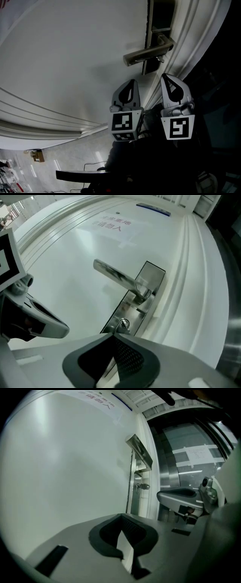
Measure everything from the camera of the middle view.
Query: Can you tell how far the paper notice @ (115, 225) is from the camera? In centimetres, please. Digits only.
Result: 31.5
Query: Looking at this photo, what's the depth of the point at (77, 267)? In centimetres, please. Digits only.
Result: 23.3
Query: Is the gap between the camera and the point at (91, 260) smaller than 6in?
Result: No
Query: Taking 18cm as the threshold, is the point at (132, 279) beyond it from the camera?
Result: No
